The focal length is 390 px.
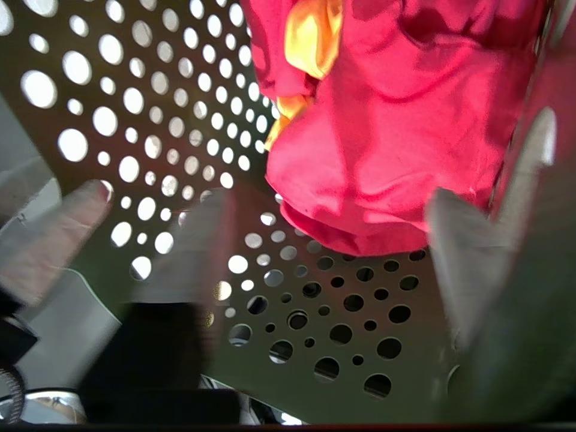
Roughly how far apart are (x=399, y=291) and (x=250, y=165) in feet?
0.667

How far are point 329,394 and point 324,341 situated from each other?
0.042 m

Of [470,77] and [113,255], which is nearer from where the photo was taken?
[470,77]

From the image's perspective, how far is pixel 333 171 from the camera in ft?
0.984

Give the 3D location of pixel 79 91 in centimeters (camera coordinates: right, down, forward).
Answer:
(-13.4, -8.0, 25.0)

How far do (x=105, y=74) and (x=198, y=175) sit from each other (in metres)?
0.115

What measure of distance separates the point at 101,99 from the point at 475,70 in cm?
22.9

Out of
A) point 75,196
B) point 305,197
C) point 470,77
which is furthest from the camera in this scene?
point 305,197

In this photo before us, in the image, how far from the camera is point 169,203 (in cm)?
30.3

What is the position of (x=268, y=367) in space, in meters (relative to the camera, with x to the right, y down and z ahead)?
(-0.015, 0.118, 0.303)

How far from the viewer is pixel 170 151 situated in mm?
314

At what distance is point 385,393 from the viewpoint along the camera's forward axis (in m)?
0.275

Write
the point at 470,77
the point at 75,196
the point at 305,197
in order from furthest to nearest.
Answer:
the point at 305,197, the point at 75,196, the point at 470,77

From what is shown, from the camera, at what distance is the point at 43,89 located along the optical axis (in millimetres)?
233

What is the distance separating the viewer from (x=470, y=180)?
0.250 m

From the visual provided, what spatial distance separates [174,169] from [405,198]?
183mm

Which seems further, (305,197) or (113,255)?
(305,197)

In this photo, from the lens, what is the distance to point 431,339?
0.962 ft

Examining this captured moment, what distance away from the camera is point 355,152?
0.267m

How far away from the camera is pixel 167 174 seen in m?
0.304

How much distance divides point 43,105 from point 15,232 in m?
0.080

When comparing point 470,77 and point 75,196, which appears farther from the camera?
point 75,196

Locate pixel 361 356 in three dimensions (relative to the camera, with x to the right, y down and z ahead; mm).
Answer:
(57, 108, 297)
